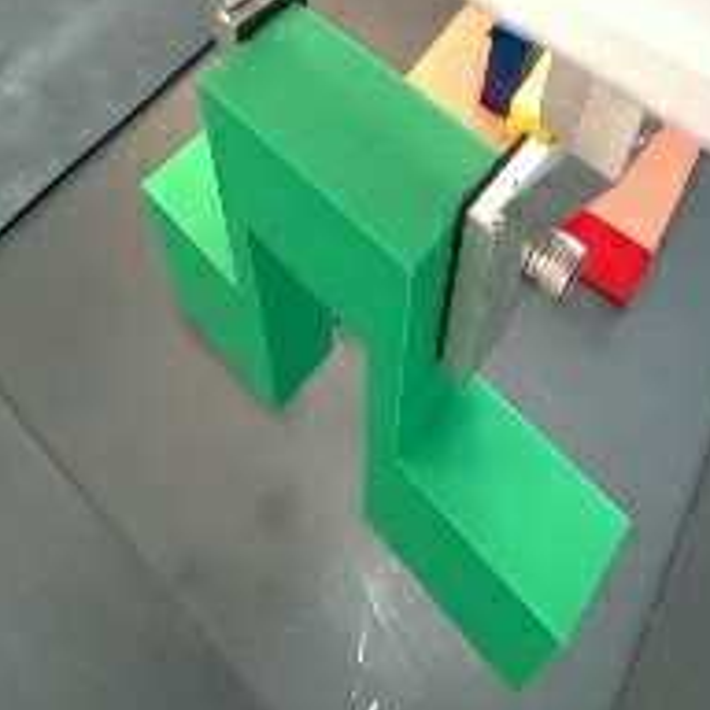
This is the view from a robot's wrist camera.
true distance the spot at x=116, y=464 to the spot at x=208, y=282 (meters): 0.265
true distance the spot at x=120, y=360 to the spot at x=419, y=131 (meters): 0.384
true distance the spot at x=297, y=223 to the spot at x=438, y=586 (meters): 0.092
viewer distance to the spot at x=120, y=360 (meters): 0.448
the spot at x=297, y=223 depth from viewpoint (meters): 0.128
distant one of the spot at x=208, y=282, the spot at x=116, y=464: spot at x=116, y=464
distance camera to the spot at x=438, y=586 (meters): 0.170
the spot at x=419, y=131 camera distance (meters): 0.122
